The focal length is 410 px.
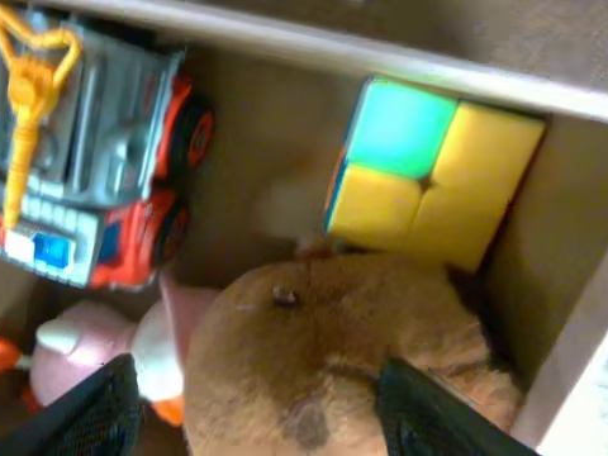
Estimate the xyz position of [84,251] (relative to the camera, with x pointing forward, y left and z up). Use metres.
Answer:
(0.123, 0.069, -0.007)

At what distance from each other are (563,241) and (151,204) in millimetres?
124

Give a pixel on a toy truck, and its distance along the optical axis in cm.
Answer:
[89,139], 11.2 cm

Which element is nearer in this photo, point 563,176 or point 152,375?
point 563,176

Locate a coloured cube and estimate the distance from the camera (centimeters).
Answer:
[431,171], 12.5 centimeters

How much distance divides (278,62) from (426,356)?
12.5cm

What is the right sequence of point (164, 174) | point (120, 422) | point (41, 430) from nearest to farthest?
point (41, 430)
point (120, 422)
point (164, 174)

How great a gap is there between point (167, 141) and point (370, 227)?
75 millimetres

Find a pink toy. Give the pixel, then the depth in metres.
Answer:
(101, 348), 0.167 metres

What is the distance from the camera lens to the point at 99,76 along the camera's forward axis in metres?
0.107

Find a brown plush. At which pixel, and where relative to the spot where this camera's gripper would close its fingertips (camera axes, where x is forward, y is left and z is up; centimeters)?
(342, 348), offset (0.7, -1.9, 0.5)

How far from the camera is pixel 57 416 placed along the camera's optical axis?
0.060 meters

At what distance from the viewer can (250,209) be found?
0.611 ft

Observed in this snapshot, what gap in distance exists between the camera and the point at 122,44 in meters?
0.107

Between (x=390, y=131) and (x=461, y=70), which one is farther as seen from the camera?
(x=390, y=131)

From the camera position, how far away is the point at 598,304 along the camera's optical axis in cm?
8.6

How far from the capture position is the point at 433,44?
164mm

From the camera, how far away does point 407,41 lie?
6.45 inches

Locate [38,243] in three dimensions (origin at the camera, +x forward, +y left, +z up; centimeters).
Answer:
(11.8, 8.2, -0.5)

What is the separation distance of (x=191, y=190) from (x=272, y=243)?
0.146 ft

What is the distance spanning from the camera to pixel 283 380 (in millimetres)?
97
